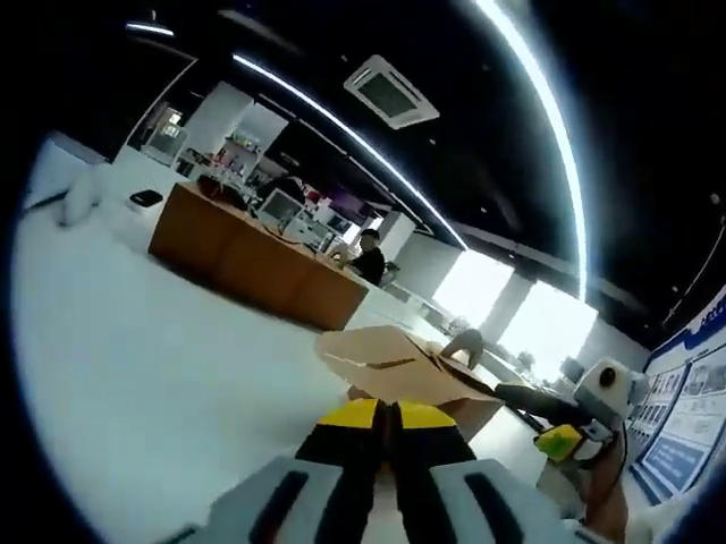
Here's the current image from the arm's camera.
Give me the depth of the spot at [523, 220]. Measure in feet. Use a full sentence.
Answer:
From where the picture was taken, the spot at [523, 220] is about 10.4 feet away.
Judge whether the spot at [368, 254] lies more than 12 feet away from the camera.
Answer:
No.
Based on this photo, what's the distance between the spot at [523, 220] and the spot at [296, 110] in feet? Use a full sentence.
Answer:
The vector from the spot at [523, 220] to the spot at [296, 110] has a length of 15.2 feet.
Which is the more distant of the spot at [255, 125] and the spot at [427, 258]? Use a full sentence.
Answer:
Comparing the spot at [427, 258] and the spot at [255, 125], the more distant object is the spot at [427, 258].
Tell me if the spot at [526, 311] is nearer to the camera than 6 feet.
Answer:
No.
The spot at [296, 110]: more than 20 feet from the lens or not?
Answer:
No.
